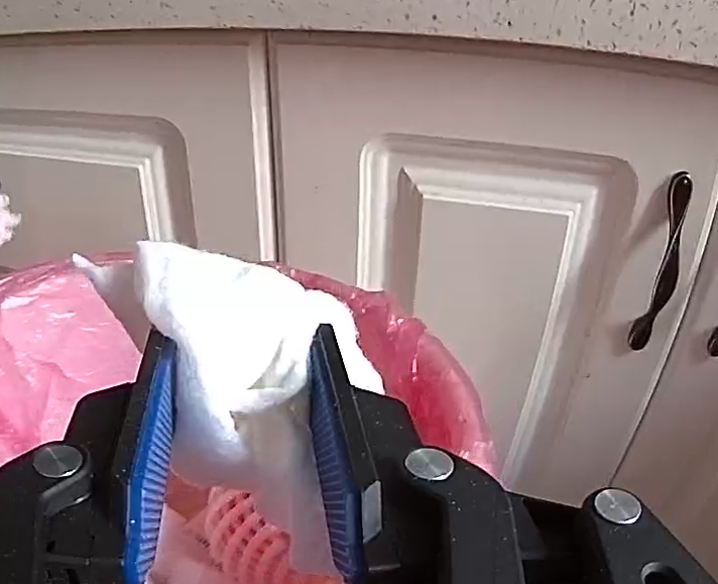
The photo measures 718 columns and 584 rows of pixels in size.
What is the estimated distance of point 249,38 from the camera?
1.160 ft

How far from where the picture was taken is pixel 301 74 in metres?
0.360

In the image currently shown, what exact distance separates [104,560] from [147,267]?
6.8 centimetres

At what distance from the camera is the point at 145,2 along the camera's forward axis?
32.5 cm

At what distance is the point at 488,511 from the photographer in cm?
7.6

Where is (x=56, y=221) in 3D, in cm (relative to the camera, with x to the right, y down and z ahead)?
(-25.4, -5.5, 48.0)

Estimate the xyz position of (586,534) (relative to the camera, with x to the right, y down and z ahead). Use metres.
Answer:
(0.031, 0.033, 0.075)

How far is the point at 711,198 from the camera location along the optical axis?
0.346 meters

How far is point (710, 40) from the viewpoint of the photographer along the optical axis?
10.66 inches

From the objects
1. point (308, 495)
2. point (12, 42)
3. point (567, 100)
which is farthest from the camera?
point (12, 42)

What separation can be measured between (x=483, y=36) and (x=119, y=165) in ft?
0.921

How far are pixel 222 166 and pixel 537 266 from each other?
22.4cm

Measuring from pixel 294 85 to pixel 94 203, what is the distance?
202mm

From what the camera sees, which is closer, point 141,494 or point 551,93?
point 141,494

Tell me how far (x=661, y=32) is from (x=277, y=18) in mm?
210

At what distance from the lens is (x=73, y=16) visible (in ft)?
1.112

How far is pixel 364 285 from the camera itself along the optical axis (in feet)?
1.440

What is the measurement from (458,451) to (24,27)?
377mm

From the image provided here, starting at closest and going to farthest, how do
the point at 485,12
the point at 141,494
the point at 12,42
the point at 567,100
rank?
the point at 141,494
the point at 485,12
the point at 567,100
the point at 12,42

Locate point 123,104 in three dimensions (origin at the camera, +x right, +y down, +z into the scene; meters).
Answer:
(-0.163, -0.130, 0.398)

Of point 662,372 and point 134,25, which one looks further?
point 662,372

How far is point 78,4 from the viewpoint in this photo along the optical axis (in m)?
0.333

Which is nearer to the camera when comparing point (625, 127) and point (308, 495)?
point (308, 495)
